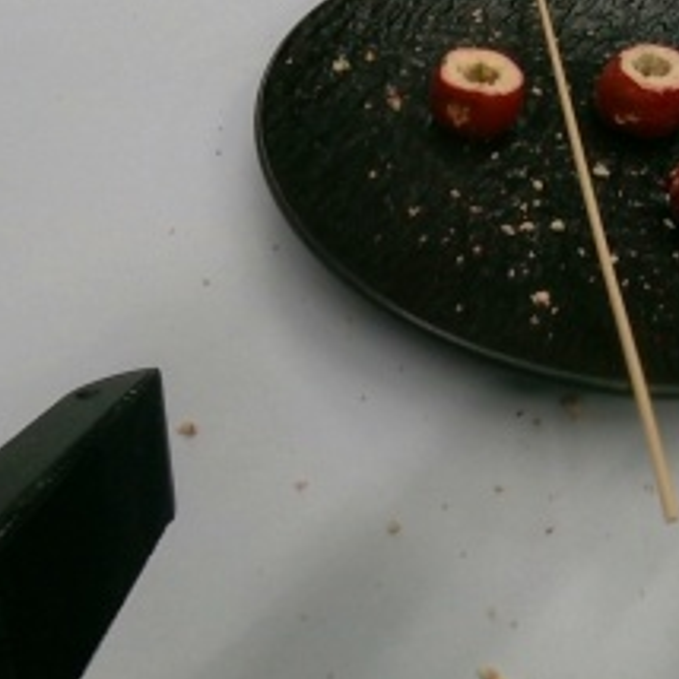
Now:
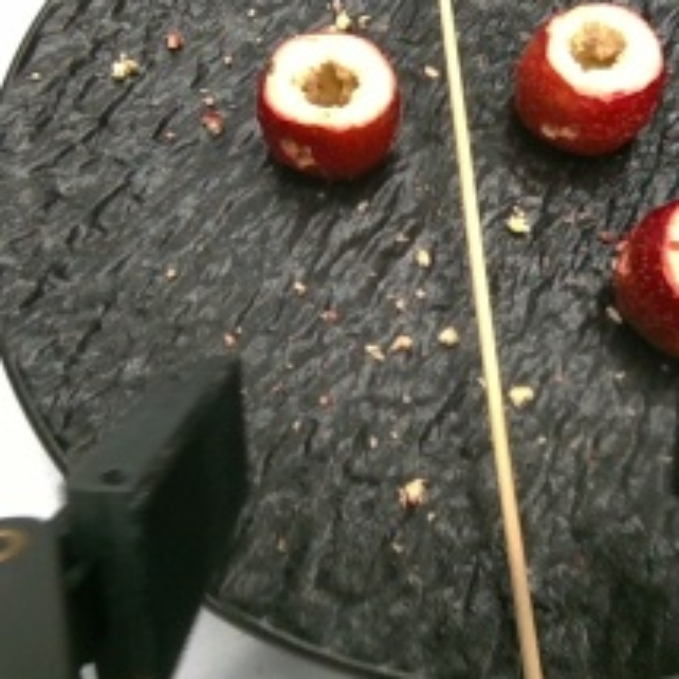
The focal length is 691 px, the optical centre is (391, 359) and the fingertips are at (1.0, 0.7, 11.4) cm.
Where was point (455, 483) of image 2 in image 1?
[568, 297]
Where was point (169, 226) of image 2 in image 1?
[369, 151]
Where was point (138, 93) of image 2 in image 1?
[347, 81]
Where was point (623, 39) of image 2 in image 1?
[669, 64]
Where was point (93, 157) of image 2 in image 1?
[321, 110]
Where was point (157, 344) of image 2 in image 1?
[365, 208]
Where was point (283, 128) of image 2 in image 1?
[451, 94]
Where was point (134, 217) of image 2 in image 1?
[347, 143]
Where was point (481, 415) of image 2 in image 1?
[583, 266]
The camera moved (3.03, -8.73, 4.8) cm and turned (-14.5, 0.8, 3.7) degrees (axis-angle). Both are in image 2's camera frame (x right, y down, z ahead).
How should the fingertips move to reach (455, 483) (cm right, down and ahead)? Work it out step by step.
Same point in image 1: (568, 297)
Lens distortion: small
Without the rotation = (568, 297) rotated by (14.5, -0.8, -3.7) degrees = (557, 101)
Disparity in y = 101 − 483 = -382 px
Pixels from centre = 101 − 359 = -258 px
Depth = (focal length × move down − pixels from centre × move ahead) ÷ disparity = (691 × (-8.73) − (-258) × 4.8) ÷ (-382) = (-6032.43 − (-1238.4)) ÷ (-382) = -4794.03 ÷ (-382) = 12.5 cm
Right of the camera = (x − centre x) × depth ÷ focal length = (455 − 391) × 12.5 ÷ 691 = 1.2 cm
Down from the camera = (y − centre y) × depth ÷ focal length = (483 − 359) × 12.5 ÷ 691 = 2.2 cm
From the fingertips = (right, down, depth) − fingertips = (1.2, 2.2, 12.5) − (1.0, 0.7, 11.4) = (0.2, 1.5, 1.1) cm
Between the fingers? maybe
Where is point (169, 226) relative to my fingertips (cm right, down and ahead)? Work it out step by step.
Same point in image 1: (369, 151)
Lens distortion: small
Without the rotation = (369, 151) rotated by (14.5, -0.8, -3.7) degrees = (335, -58)
Disparity in y = -58 − 226 = -284 px
Pixels from centre = -58 − 359 = -417 px
Depth = (focal length × move down − pixels from centre × move ahead) ÷ disparity = (691 × (-8.73) − (-417) × 4.8) ÷ (-284) = (-6032.43 − (-2001.6)) ÷ (-284) = -4030.83 ÷ (-284) = 14.2 cm
Right of the camera = (x − centre x) × depth ÷ focal length = (169 − 391) × 14.2 ÷ 691 = -4.6 cm
Down from the camera = (y − centre y) × depth ÷ focal length = (226 − 359) × 14.2 ÷ 691 = -2.7 cm
From the fingertips = (right, down, depth) − fingertips = (-4.6, -2.7, 14.2) − (1.0, 0.7, 11.4) = (-5.6, -3.4, 2.8) cm
Between the fingers? no
